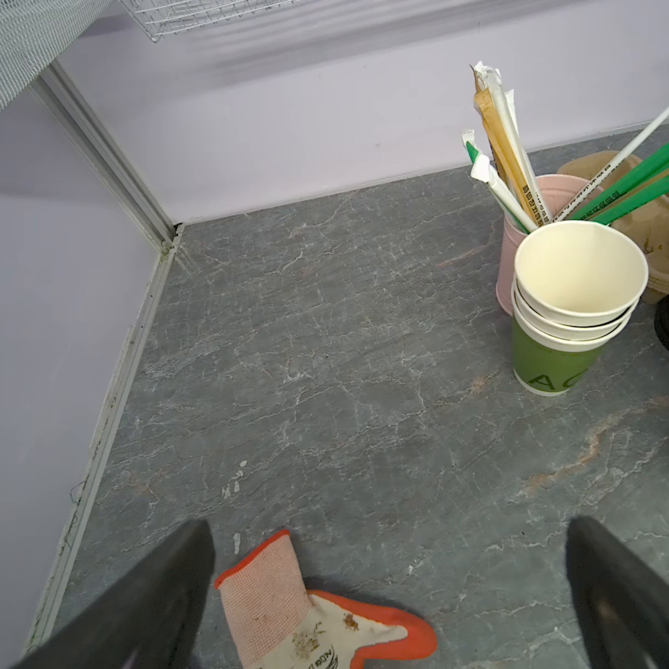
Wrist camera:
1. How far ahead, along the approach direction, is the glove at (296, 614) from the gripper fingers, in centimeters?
10.3 centimeters
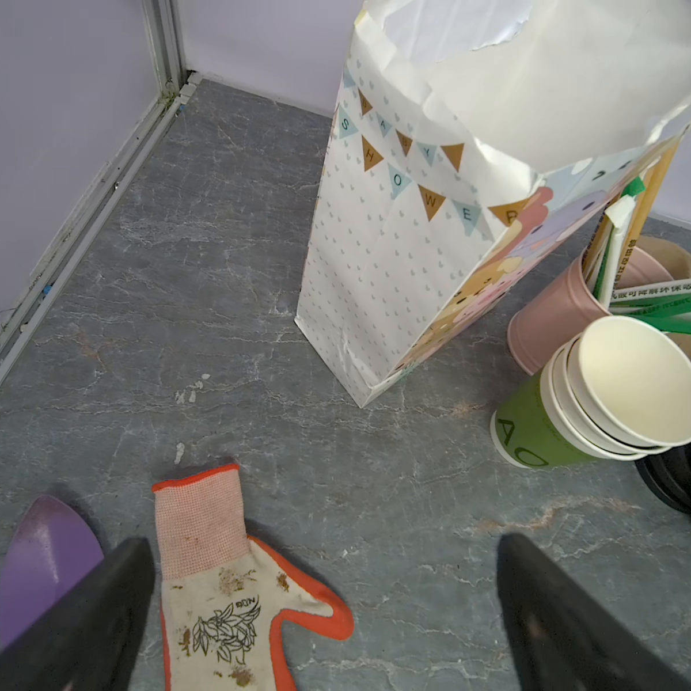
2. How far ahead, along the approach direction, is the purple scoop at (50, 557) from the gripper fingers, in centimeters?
12.5 centimeters
